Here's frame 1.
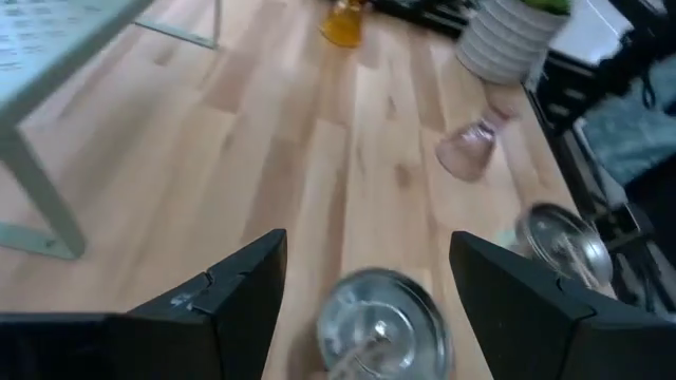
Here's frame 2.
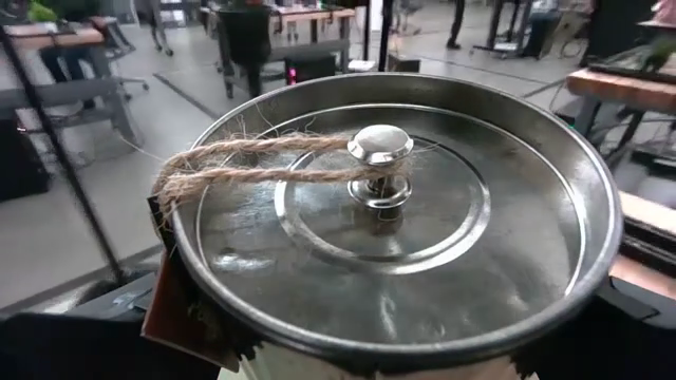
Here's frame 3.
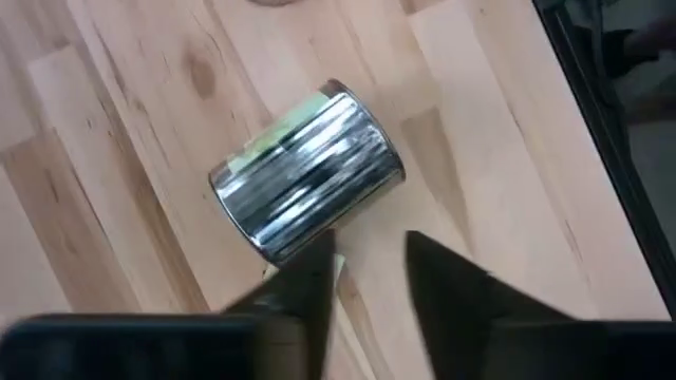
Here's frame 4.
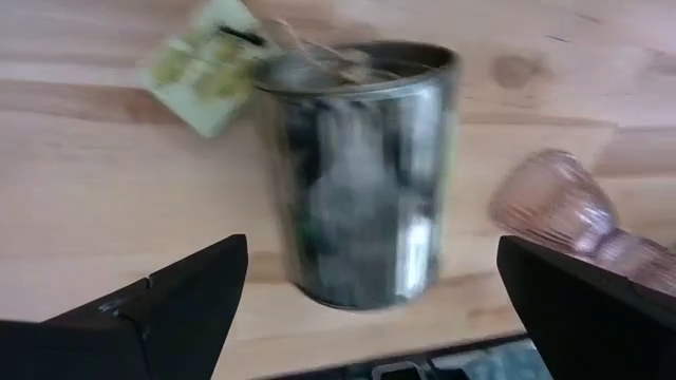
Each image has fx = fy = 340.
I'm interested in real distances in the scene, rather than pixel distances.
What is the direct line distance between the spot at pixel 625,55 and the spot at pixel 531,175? 3.7 inches
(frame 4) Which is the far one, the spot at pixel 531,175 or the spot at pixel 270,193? the spot at pixel 531,175
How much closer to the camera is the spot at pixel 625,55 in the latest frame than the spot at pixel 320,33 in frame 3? 2.1 inches
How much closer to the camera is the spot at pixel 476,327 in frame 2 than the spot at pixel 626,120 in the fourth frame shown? 7.0 inches
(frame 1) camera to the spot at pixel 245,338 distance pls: 2.9 inches
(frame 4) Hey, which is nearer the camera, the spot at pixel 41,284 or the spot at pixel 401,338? the spot at pixel 41,284
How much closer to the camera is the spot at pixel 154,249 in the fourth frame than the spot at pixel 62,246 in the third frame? 1.9 inches
